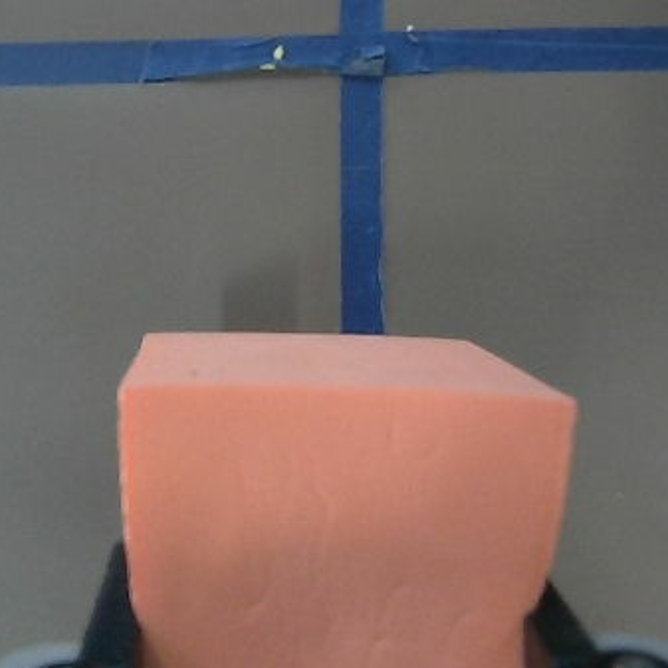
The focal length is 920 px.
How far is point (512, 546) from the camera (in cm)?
12.3
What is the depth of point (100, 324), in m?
0.213
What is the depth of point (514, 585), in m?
0.124
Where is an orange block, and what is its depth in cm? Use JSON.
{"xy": [347, 500], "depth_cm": 12.3}
